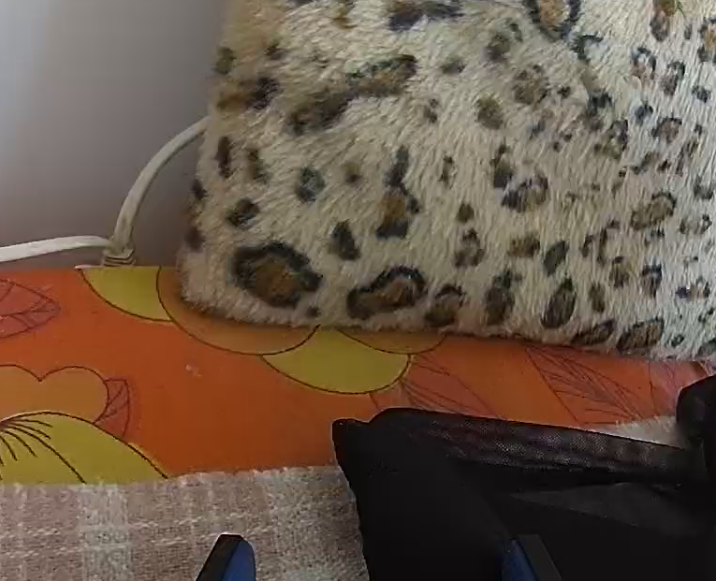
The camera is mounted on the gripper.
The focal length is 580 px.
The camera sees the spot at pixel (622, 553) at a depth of 14.7 cm.
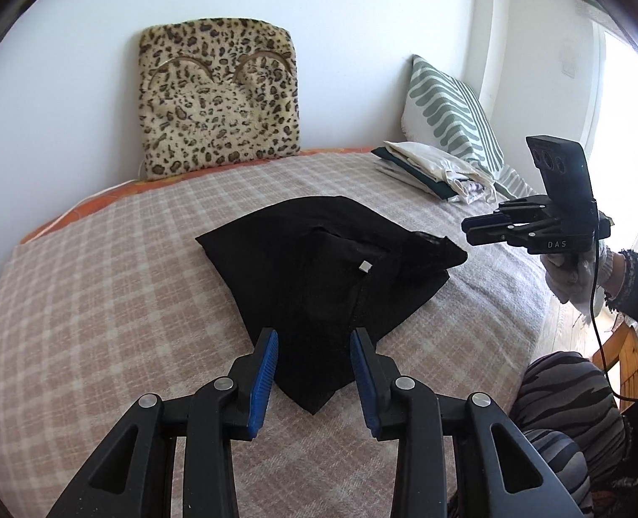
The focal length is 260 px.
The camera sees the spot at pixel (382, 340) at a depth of 20.5 cm.
